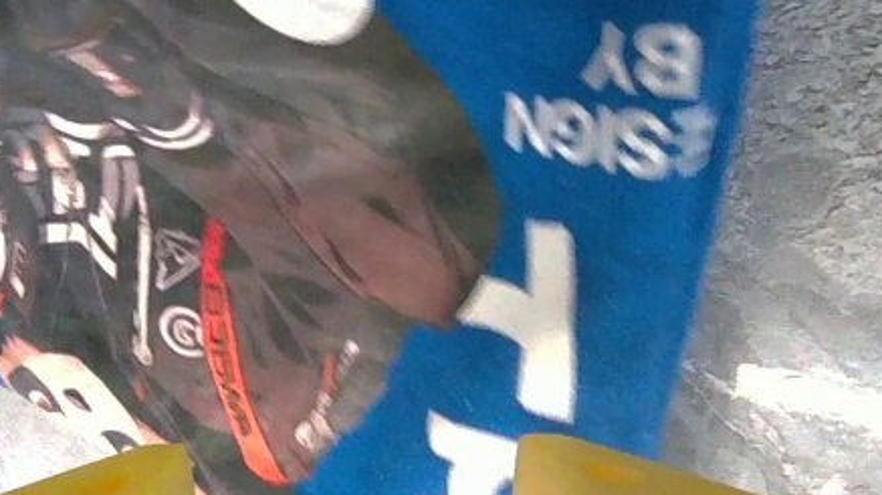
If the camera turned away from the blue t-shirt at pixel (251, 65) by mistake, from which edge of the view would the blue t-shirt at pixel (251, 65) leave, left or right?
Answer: Left.
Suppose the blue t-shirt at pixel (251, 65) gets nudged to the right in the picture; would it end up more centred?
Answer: Yes.
